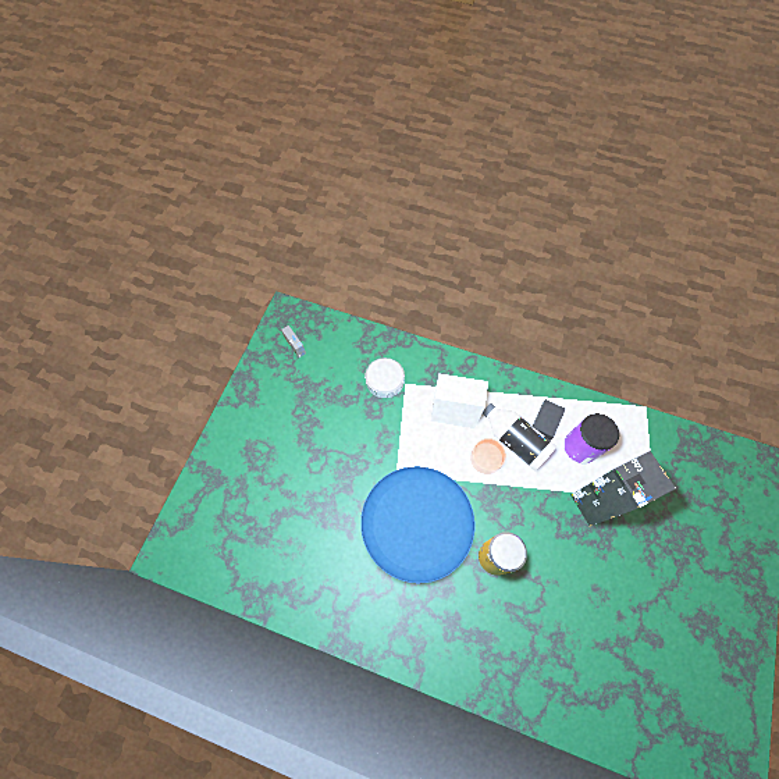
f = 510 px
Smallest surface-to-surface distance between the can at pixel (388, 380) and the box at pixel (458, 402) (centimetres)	7.2
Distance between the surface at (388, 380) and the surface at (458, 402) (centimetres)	18.7
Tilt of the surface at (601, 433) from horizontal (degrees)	0
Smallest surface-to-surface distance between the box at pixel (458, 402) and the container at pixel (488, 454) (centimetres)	3.4
